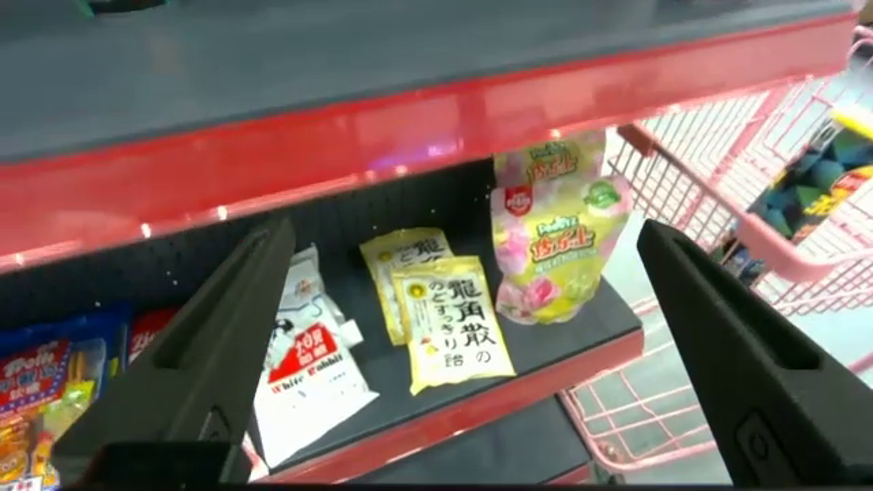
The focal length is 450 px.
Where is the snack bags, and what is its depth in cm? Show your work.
Position in the image: (450, 314)
Endpoints: (404, 329), (494, 312)
Span in pixels = √((494 − 404)² + (329 − 312)²) = 92 px
Actual span ≈ 12.3 cm
Distance = focal length × actual span / span in pixels = 450 × 12.3 / 92 = 60.2 cm
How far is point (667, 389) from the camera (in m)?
1.096
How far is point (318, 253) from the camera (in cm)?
68.2
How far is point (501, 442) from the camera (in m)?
0.897
